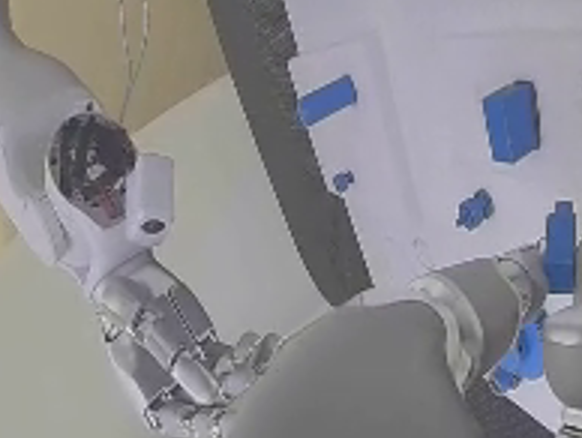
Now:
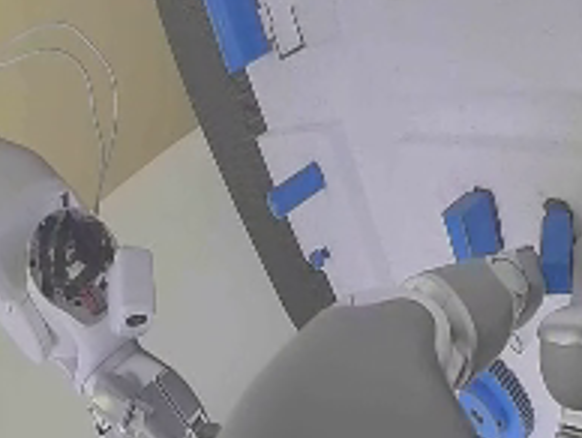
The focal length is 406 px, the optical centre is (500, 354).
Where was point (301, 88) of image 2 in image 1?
out of view
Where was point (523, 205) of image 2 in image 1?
[565, 95]
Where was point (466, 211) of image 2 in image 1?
[506, 101]
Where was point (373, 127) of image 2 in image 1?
[413, 29]
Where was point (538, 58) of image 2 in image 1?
out of view
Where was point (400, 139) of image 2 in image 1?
[440, 38]
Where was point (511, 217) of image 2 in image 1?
[551, 109]
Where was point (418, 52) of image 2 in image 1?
out of view
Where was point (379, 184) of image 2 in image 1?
[413, 90]
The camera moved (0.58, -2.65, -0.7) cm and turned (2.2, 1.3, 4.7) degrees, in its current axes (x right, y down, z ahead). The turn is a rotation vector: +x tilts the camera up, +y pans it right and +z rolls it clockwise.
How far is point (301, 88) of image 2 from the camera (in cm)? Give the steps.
Same point in image 1: out of view, so can't triangulate
Estimated depth ≈ 20.8 cm
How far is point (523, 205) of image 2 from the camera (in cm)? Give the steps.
Same point in image 1: (565, 95)
Lens distortion: too large to triangulate
Estimated depth ≈ 13.8 cm
